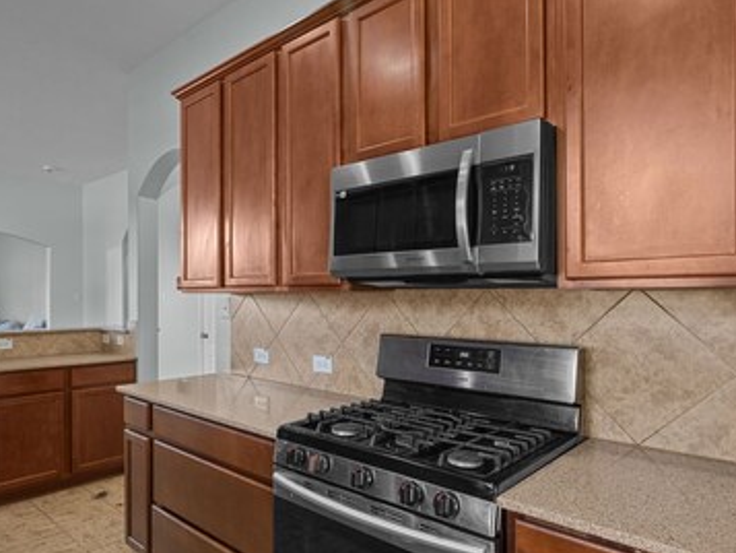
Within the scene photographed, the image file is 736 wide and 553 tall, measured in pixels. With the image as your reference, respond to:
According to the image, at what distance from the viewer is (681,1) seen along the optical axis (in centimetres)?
142

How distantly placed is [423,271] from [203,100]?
64.9 inches

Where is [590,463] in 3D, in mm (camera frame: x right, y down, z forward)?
(587, 502, 1519)

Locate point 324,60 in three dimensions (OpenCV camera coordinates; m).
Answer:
(-0.18, -0.84, 2.20)

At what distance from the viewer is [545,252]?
156cm

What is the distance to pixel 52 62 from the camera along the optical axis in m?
3.98

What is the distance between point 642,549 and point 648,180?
0.85 metres

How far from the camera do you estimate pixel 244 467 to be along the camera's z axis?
195 cm

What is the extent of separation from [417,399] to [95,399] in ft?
9.07

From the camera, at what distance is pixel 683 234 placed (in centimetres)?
139

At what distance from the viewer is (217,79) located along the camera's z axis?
2.67m

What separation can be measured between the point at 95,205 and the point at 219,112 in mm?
6258

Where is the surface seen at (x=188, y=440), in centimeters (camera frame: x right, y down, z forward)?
(-75, 68, 220)

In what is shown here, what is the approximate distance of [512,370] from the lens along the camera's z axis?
1874 millimetres

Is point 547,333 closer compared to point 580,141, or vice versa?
point 580,141

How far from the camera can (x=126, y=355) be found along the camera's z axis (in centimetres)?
409

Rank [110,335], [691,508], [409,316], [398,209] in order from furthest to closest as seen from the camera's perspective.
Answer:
[110,335] > [409,316] > [398,209] > [691,508]

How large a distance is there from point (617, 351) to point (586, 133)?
668 millimetres

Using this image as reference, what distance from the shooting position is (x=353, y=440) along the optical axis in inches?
62.1

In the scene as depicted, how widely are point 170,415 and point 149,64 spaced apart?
9.35 ft

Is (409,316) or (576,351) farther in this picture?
(409,316)

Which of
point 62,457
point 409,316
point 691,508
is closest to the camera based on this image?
point 691,508

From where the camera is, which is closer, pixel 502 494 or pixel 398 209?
pixel 502 494
